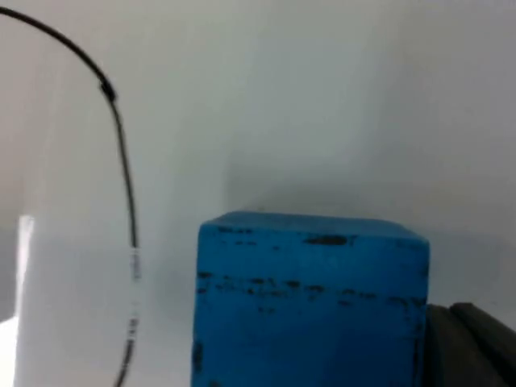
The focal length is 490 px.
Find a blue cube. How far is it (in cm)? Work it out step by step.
Pixel: (310, 301)
Edge pixels: (196, 298), (424, 310)
Span in the image = √((424 − 196)² + (310 − 298)²) = 228 px
Actual span ≈ 4.8 cm
Distance from the camera = focal length × actual span / span in the image = 490 × 4.8 / 228 = 10.3 cm
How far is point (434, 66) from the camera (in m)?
0.150
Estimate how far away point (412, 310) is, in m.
0.102
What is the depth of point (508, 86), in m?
0.147
